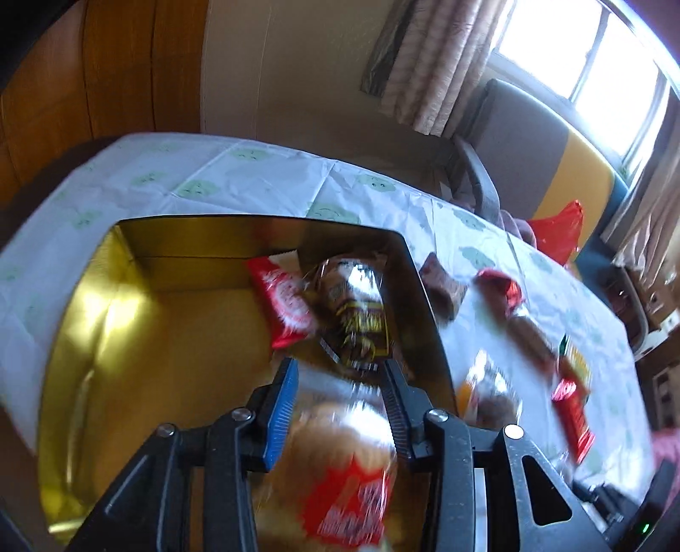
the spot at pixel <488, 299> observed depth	11.5 in
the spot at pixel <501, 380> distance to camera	7.5 in
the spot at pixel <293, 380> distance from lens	4.1 in
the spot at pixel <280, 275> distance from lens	8.5 in
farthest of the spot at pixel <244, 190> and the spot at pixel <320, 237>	The spot at pixel <244, 190>
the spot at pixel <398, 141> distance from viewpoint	43.2 in
